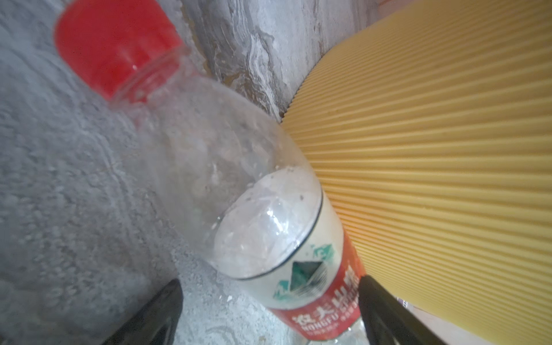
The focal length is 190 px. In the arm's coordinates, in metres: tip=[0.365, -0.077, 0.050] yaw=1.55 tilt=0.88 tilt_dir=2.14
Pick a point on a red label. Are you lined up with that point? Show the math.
Red label: at (320, 320)
Where the gripper would land if lowered vertically: (268, 289)
Gap right in the image ≈ 0.008 m
Gap up in the image ≈ -0.006 m
Image right, in the arm's axes = (cos(yaw), sin(yaw)) = (cos(1.55), sin(1.55)) = (0.021, 1.000)
Image up, in the arm's axes = (-sin(yaw), cos(yaw)) = (-1.000, 0.021)
Move = gap right * image right + gap up * image up = 0.008 * (0.021, 1.000) + (-0.006) * (-1.000, 0.021) = (0.006, 0.008) m
New position = tip + move = (0.365, -0.077) + (0.006, 0.008) = (0.371, -0.069) m
Length of the move = sqrt(0.006^2 + 0.008^2) = 0.010 m
Lined up (within 0.02 m)? 0.010 < 0.02, so yes
